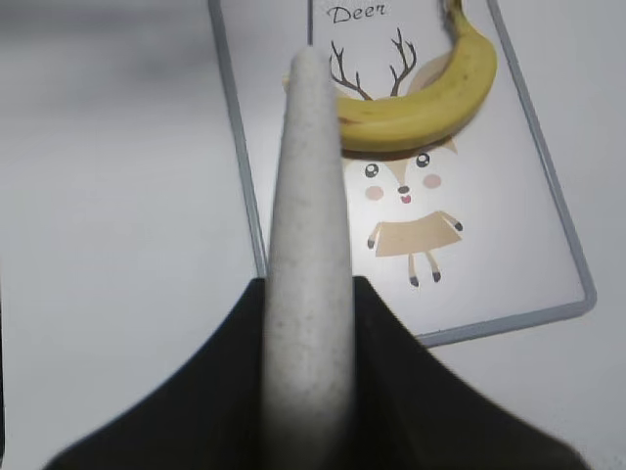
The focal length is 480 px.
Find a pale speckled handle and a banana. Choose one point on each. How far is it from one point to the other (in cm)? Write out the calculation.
Pale speckled handle: at (309, 307), depth: about 9.1 cm
Banana: at (398, 122), depth: about 32.9 cm
Offset across the image: about 10.0 cm
Depth offset = 32.9 - 9.1 = 23.8 cm
Total distance = sqrt(offset across the image^2 + depth offset^2) = sqrt(10.0^2 + 23.8^2) = 25.8 cm
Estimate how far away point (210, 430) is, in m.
0.062
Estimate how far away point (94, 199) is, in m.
0.355
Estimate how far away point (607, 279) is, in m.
0.335
